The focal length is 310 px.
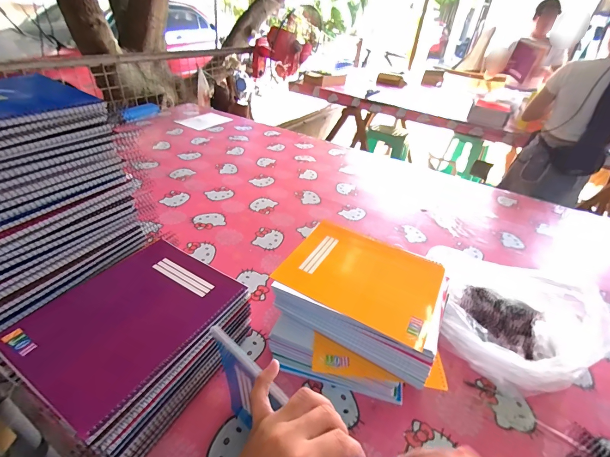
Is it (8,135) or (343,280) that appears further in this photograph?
(343,280)

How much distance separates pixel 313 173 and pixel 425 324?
0.73m

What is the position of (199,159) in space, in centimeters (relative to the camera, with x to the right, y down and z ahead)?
(-37.5, -24.8, 111.3)

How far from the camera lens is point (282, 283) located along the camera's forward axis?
0.50 m

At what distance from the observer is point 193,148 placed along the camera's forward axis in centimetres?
118.4

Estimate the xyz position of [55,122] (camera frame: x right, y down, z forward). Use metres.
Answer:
(-0.329, -0.140, 0.412)

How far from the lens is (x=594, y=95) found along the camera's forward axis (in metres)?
1.32

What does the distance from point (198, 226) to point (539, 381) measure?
0.74 meters

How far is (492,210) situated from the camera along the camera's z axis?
991 mm

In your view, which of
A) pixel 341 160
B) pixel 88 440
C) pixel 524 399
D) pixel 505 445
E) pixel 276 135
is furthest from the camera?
pixel 276 135

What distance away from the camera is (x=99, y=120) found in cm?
46.5

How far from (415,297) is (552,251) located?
0.59 metres

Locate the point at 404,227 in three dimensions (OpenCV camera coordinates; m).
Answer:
(0.277, -0.003, 0.873)

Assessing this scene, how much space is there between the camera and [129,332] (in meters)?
0.62

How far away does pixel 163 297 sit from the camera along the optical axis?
25.09 inches

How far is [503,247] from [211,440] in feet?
2.65

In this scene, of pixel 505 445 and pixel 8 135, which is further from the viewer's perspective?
pixel 505 445

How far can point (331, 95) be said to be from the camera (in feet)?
7.60

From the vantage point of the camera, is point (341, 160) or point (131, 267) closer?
point (131, 267)

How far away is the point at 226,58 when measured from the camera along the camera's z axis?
1.79m

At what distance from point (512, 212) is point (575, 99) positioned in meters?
0.83

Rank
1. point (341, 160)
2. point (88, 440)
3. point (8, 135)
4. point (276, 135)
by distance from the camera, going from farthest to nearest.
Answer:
point (276, 135)
point (341, 160)
point (8, 135)
point (88, 440)

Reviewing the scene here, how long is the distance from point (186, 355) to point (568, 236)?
106.0cm
